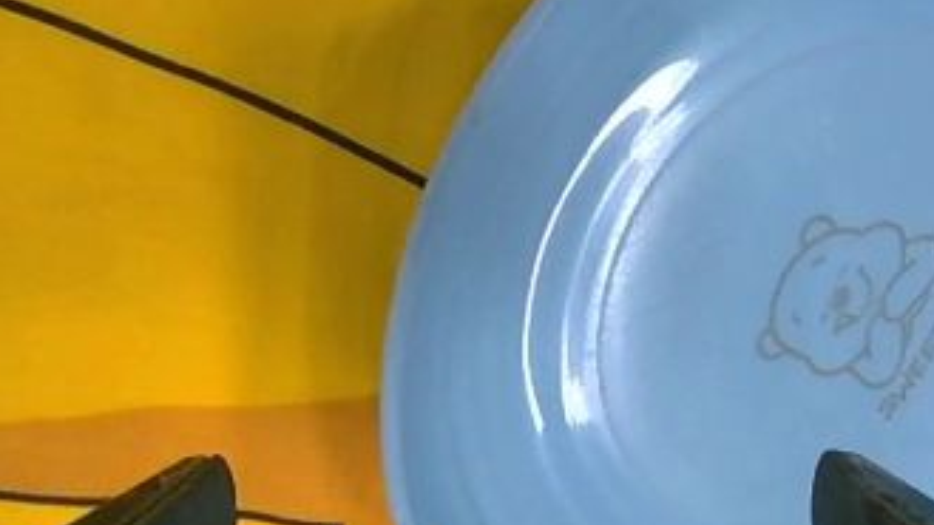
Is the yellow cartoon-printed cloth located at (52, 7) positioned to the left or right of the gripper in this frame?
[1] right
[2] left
2
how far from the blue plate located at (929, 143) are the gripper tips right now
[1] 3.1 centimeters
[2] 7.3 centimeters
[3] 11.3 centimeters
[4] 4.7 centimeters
3
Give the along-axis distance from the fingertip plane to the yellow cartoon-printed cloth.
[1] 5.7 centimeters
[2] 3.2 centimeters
1
